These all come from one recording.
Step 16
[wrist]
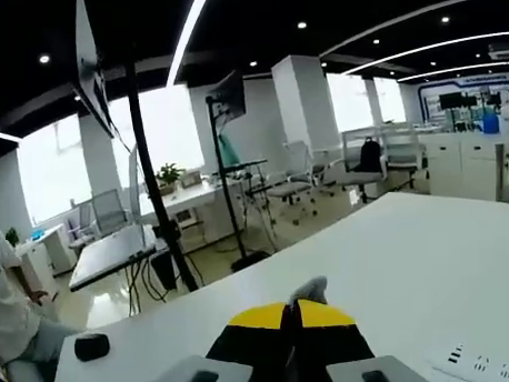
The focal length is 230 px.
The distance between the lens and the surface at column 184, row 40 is 2.50 m.
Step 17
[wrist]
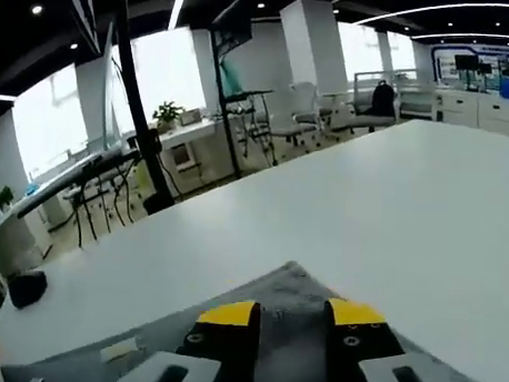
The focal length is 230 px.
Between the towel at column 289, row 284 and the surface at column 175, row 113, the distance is 2.92 m.
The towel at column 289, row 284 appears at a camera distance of 0.17 m.
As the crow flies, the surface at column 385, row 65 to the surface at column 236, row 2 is 5.46 m.
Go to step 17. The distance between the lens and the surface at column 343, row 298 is 0.15 m.
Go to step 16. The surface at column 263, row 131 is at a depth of 4.96 m.
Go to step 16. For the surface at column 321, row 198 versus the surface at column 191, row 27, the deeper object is the surface at column 321, row 198.
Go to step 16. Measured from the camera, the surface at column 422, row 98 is 4.74 m away.
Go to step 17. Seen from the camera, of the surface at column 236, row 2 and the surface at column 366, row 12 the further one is the surface at column 366, row 12.
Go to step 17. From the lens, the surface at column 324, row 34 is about 3.43 m away.
